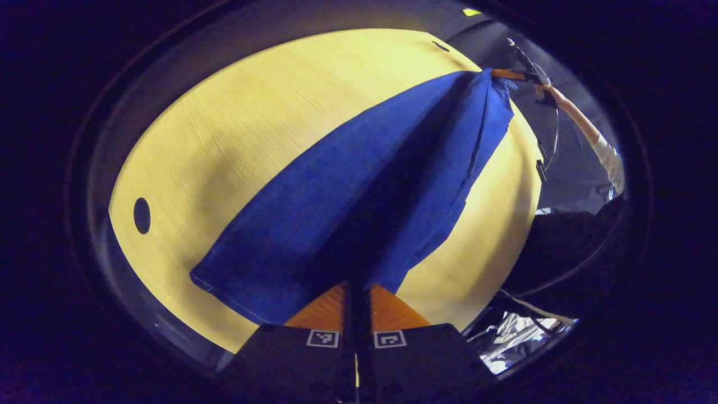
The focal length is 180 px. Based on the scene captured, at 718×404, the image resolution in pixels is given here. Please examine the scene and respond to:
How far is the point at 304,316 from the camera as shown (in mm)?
81

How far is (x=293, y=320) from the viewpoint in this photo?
0.075 metres

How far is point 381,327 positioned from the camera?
71 mm

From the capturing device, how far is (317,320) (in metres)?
0.079

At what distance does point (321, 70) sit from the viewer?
0.126m

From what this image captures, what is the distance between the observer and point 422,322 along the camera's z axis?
0.074 meters
